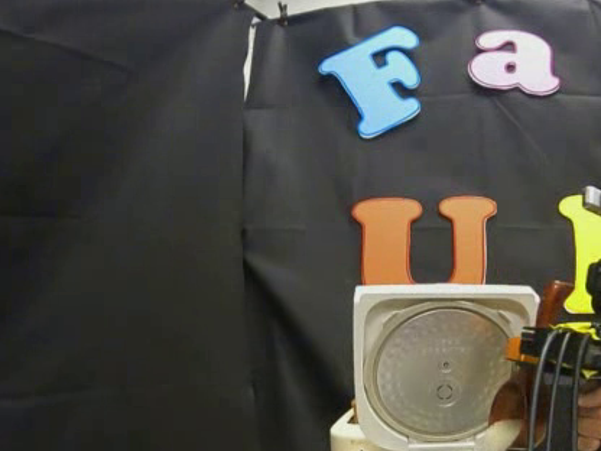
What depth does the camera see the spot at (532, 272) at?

Depth: 852 millimetres.

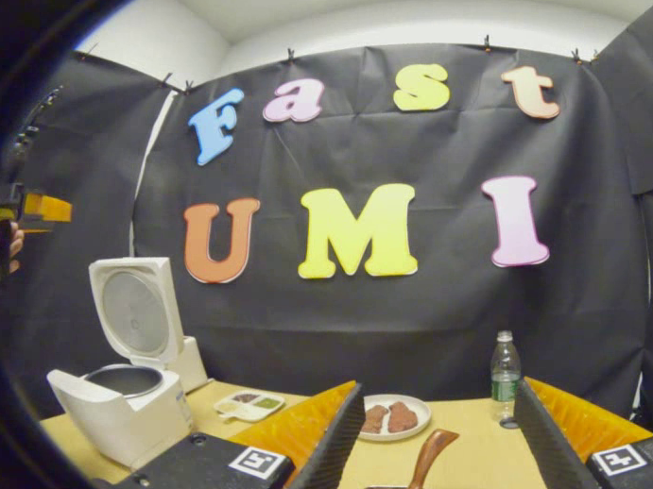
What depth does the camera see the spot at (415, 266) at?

Depth: 835 millimetres.

